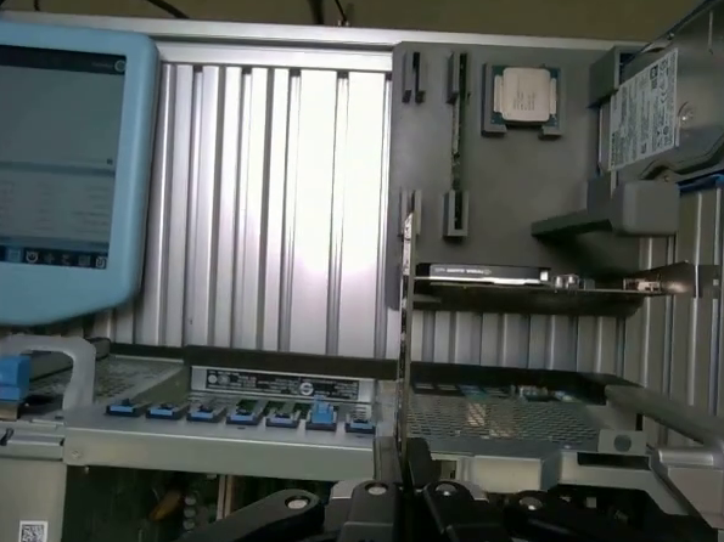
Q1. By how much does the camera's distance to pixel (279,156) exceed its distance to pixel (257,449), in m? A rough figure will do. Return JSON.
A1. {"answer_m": 0.17}

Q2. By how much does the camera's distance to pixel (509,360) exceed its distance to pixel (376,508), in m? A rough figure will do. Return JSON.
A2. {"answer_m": 0.30}

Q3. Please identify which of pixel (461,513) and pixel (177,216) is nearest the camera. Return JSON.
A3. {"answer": "pixel (461,513)"}

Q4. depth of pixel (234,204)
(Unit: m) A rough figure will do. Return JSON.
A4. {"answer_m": 0.39}

